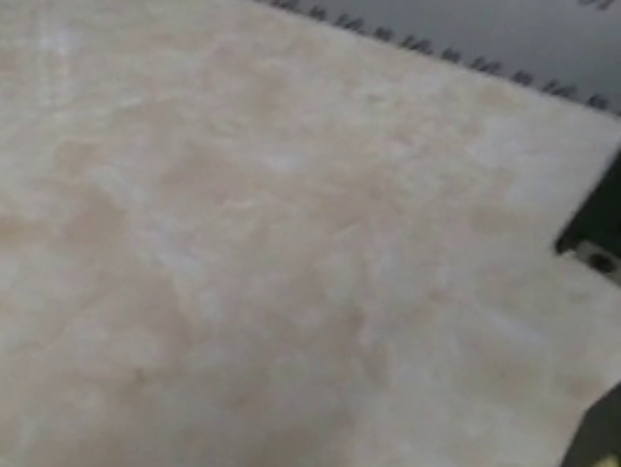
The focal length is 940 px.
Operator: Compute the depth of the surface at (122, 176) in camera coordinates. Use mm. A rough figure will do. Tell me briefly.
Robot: 546 millimeters or so.
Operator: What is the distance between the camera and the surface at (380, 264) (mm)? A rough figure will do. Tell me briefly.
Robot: The surface at (380, 264) sits about 519 millimeters away.
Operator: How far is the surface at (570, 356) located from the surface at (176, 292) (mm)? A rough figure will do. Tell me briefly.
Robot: That's roughly 201 millimeters.
